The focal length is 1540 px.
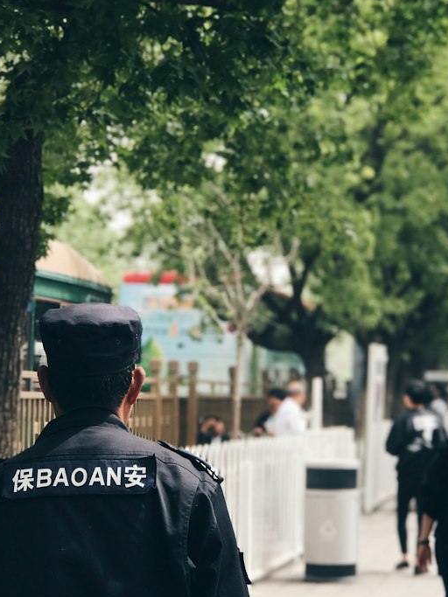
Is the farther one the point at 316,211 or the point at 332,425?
the point at 332,425

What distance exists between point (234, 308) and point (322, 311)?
863 centimetres

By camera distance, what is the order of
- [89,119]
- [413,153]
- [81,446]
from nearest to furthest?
[81,446] → [89,119] → [413,153]

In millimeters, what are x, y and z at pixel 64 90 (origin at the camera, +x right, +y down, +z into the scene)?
(-781, -1019, 7540)

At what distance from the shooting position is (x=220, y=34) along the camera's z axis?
801cm

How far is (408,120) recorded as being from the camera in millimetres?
13498

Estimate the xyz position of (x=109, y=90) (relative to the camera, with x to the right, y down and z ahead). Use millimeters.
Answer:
(-694, -1265, 9356)

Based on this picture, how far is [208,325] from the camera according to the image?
25.3 meters

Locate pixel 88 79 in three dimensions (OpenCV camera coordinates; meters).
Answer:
(-0.73, -1.19, 8.35)

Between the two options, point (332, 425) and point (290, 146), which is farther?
point (332, 425)

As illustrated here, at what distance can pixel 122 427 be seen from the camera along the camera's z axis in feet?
9.66

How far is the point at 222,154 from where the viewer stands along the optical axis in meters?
11.3

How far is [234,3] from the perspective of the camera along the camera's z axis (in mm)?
8044

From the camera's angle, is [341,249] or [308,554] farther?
[341,249]

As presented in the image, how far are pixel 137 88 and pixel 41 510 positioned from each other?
531 cm

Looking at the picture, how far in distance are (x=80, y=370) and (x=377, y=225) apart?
89.8ft

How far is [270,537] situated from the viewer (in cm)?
1442

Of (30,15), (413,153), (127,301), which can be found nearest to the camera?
(30,15)

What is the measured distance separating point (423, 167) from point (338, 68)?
18.6 m

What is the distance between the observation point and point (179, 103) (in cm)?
858

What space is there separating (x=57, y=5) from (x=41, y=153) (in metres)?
1.41

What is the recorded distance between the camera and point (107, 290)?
12.8 meters

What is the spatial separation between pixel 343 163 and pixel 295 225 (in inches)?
88.7
